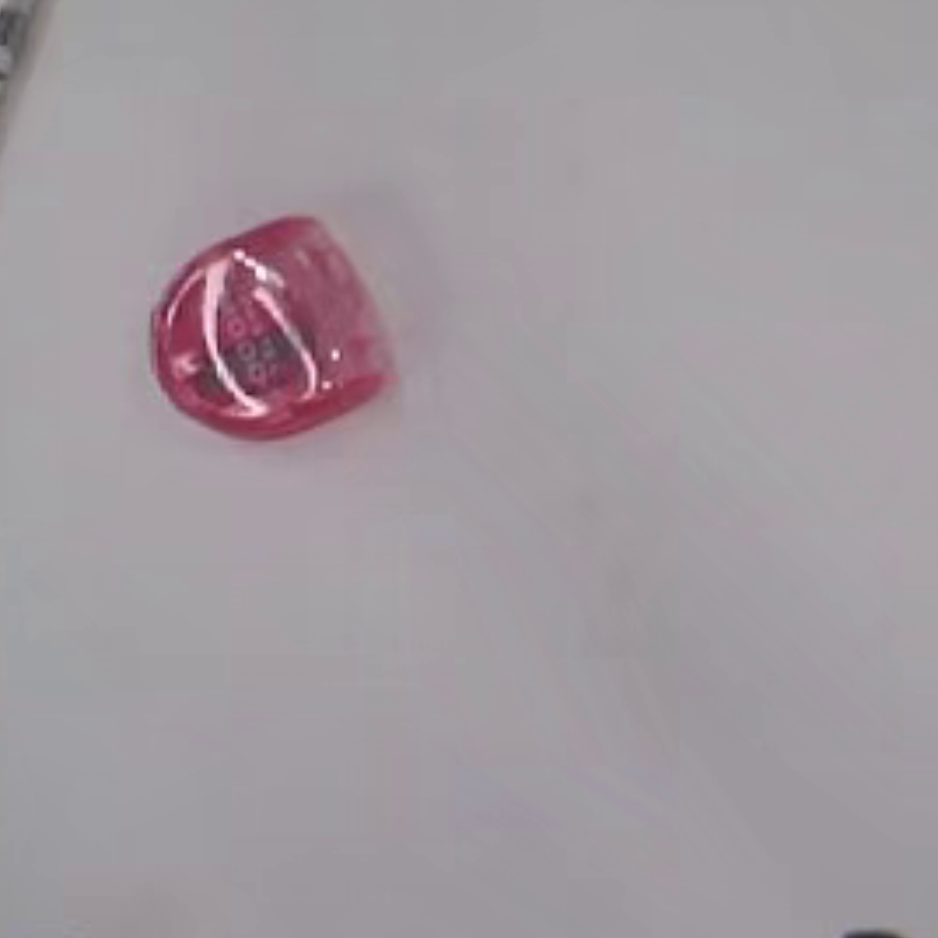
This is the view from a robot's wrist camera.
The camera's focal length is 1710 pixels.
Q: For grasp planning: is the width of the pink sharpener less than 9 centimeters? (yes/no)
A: Yes
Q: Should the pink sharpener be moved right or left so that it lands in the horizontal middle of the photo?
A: Right
